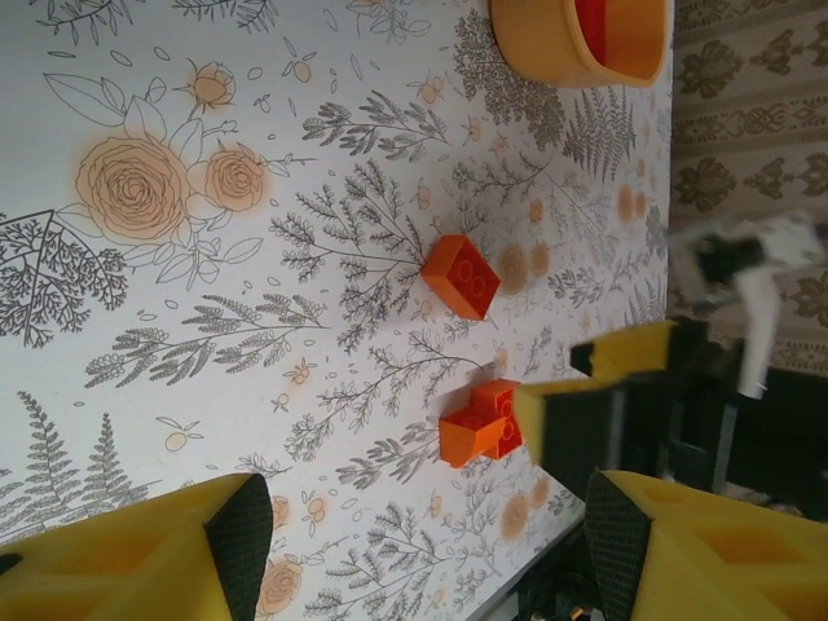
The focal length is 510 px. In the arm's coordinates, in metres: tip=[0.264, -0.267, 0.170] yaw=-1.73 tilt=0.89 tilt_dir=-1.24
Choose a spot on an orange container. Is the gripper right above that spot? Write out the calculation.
Orange container: at (538, 35)
Spot straight below the gripper: (140, 382)
Gap right in the image ≈ 0.224 m
Gap up in the image ≈ 0.189 m
Image right, in the arm's axes = (cos(yaw), sin(yaw)) = (cos(-1.73), sin(-1.73)) = (-0.159, -0.987)
Image up, in the arm's axes = (-sin(yaw), cos(yaw)) = (0.987, -0.159)
Move = gap right × image right + gap up × image up = 0.224 × (-0.159, -0.987) + 0.189 × (0.987, -0.159) = (0.151, -0.251) m
Goal = tip + move = (0.264, -0.267) + (0.151, -0.251) = (0.415, -0.518) m
Length of the move = √(0.151² + (-0.251)²) = 0.293 m
Lined up (within 0.02 m)? 0.293 ≥ 0.02, so no
